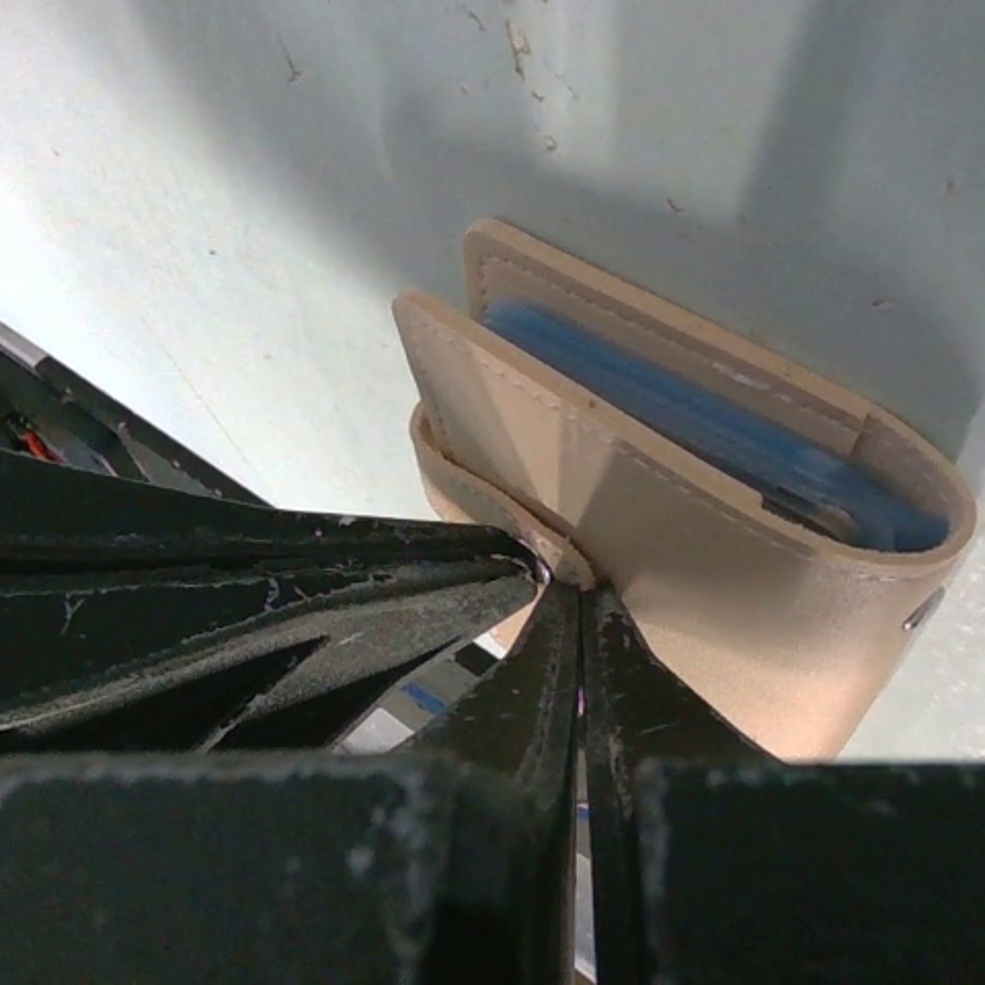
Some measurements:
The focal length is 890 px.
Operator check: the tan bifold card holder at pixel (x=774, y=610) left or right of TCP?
right
